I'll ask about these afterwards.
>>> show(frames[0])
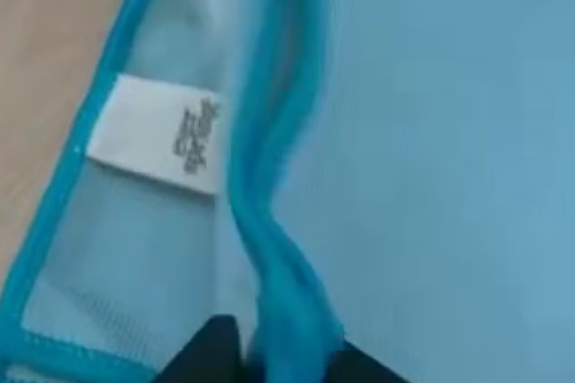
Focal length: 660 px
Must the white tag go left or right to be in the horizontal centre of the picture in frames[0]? right
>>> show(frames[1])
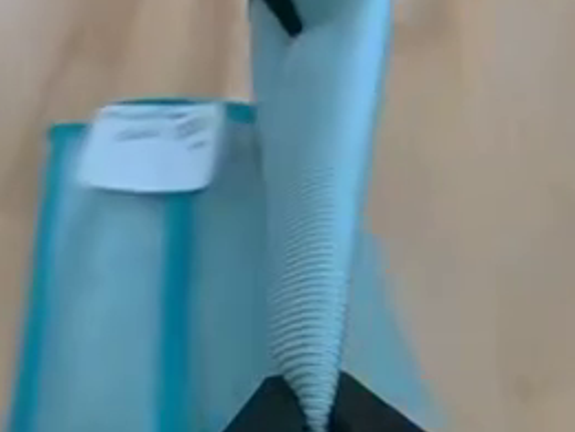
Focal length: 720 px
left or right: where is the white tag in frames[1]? left
